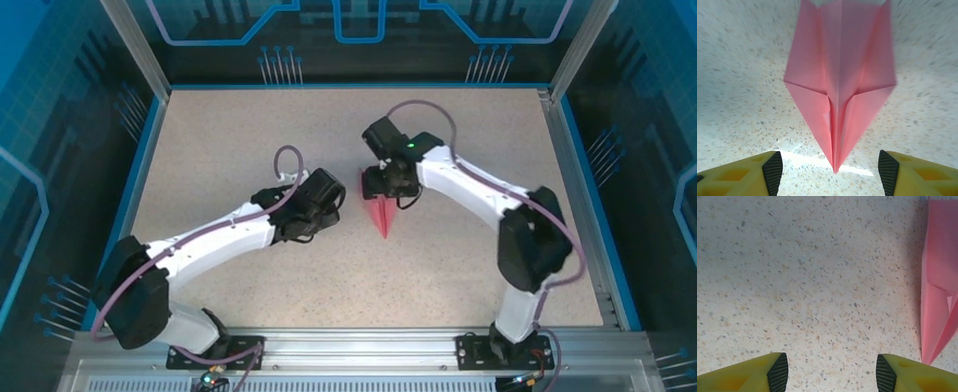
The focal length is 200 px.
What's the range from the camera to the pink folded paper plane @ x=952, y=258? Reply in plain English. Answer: The camera sees the pink folded paper plane @ x=952, y=258 at a depth of 21.8cm.
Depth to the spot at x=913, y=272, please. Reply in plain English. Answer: The spot at x=913, y=272 has a depth from the camera of 23.2cm.
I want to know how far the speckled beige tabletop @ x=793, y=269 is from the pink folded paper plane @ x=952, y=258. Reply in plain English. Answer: The speckled beige tabletop @ x=793, y=269 and the pink folded paper plane @ x=952, y=258 sit about 17.5cm from each other.
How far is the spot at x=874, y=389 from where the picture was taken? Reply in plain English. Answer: The camera sees the spot at x=874, y=389 at a depth of 21.9cm.
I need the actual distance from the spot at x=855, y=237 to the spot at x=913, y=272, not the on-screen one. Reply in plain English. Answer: The real-world distance between the spot at x=855, y=237 and the spot at x=913, y=272 is approximately 8.1cm.
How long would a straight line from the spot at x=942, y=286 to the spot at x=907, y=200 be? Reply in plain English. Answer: The Euclidean distance from the spot at x=942, y=286 to the spot at x=907, y=200 measures 10.8cm.
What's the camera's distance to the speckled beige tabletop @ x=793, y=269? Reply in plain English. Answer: The speckled beige tabletop @ x=793, y=269 lies at roughly 19.7cm from the camera.
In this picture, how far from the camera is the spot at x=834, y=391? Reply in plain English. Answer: The spot at x=834, y=391 has a depth from the camera of 20.7cm.
